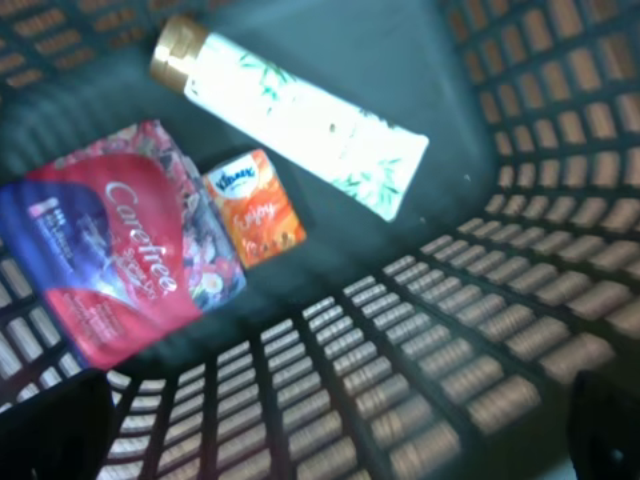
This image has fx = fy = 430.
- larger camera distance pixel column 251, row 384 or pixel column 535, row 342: pixel column 251, row 384
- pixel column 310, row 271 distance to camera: 35.8 centimeters
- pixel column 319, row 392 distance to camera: 23.1 centimeters
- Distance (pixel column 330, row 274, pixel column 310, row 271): 1.7 centimeters
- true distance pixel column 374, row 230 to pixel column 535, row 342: 18.9 centimeters
